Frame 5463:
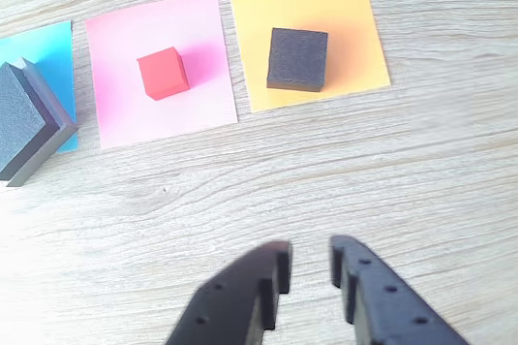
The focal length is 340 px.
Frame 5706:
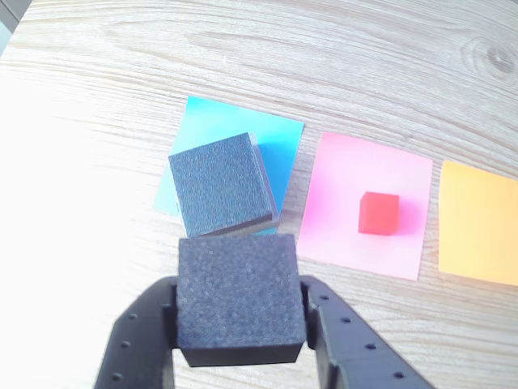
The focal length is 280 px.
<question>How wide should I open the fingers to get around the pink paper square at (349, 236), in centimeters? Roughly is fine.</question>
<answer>about 13 cm</answer>
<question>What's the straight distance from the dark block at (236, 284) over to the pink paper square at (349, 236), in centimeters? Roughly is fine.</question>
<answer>about 22 cm</answer>
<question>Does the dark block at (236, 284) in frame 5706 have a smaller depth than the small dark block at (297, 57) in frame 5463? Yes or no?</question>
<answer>yes</answer>
